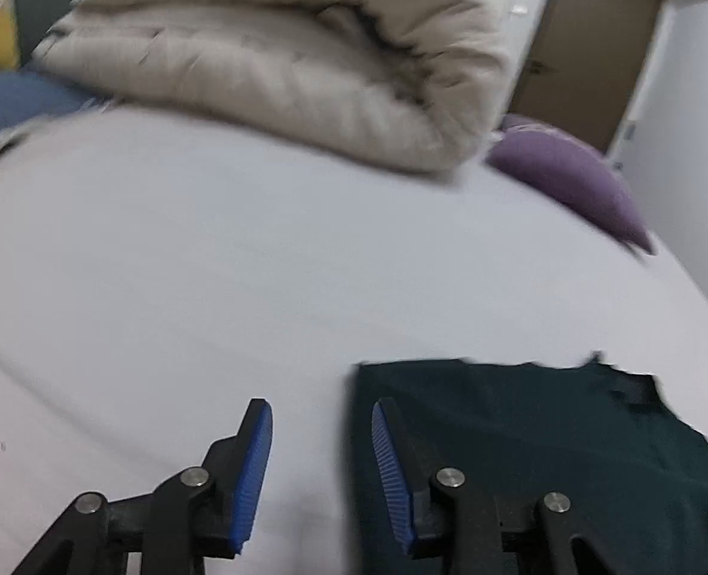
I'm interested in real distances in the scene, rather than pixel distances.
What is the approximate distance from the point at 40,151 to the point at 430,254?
19.05 inches

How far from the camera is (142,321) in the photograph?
0.621 feet

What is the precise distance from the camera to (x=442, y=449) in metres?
0.170

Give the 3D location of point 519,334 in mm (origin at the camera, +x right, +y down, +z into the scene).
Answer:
(140, 37, 286)

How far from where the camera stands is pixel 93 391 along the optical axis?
0.479 feet

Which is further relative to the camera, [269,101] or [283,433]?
[269,101]

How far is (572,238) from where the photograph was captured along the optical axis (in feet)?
1.727

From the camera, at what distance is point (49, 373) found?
14.2 centimetres

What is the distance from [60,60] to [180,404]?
2.554 feet

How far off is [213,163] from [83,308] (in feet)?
0.777

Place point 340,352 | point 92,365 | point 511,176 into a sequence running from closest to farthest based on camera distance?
point 92,365 → point 340,352 → point 511,176

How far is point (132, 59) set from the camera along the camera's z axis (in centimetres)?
43.8

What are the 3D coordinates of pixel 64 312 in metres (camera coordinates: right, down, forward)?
(-0.175, 0.013, 0.173)

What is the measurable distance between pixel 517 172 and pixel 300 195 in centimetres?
52.5

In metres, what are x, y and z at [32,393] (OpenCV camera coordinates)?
(-0.164, 0.052, 0.130)

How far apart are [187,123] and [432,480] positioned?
1.749 ft

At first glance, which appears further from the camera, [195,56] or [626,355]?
[195,56]

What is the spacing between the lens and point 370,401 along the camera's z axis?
0.183m

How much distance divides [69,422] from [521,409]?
25.4 cm

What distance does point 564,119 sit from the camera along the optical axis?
2.264 metres

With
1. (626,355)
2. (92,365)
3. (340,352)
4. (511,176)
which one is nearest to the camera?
(92,365)

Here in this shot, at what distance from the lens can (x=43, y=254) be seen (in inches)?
7.87

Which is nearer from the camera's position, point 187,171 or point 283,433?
point 283,433
